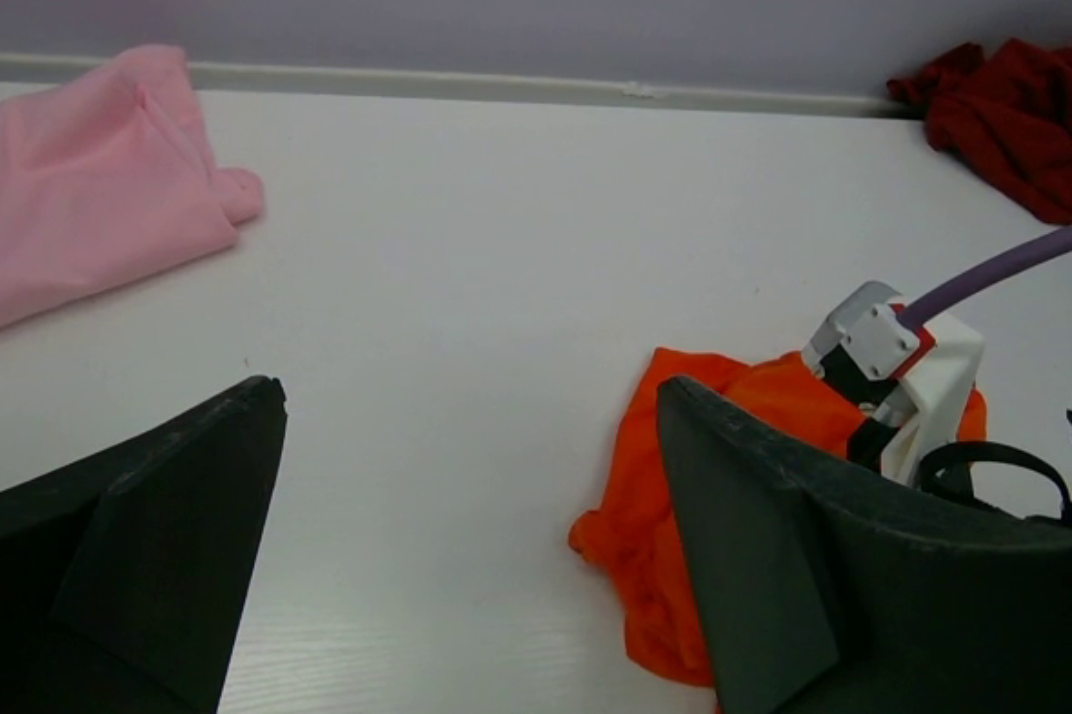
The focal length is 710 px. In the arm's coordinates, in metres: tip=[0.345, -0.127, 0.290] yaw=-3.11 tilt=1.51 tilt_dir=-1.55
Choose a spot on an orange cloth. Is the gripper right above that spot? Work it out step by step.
Orange cloth: pixel (625, 536)
Going straight down, the gripper lands at: (410, 641)
Gap right in the image ≈ 0.113 m
Gap up in the image ≈ 0.051 m
Image right, in the arm's axes = (cos(yaw), sin(yaw)) = (cos(-3.11), sin(-3.11)) = (-1.000, -0.032)
Image up, in the arm's axes = (-sin(yaw), cos(yaw)) = (0.032, -1.000)
Move = gap right × image right + gap up × image up = 0.113 × (-1.000, -0.032) + 0.051 × (0.032, -1.000) = (-0.111, -0.055) m
Goal = tip + move = (0.345, -0.127) + (-0.111, -0.055) = (0.234, -0.182) m
Length of the move = √((-0.111)² + (-0.055)²) = 0.124 m
Lined up (within 0.02 m)? 0.124 ≥ 0.02, so no
